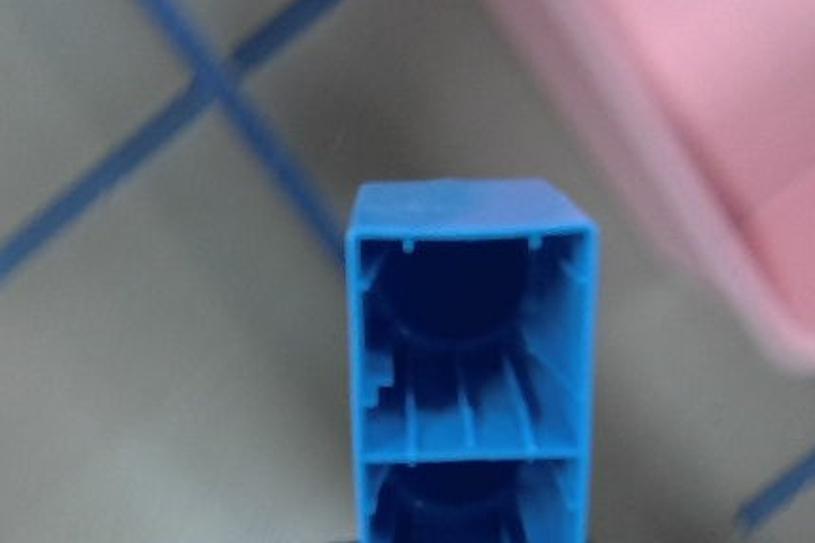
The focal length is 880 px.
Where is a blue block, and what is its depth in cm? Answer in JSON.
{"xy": [472, 443], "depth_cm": 12.5}
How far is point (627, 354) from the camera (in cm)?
31.8
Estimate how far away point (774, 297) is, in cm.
25.2
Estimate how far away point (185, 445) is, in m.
0.318
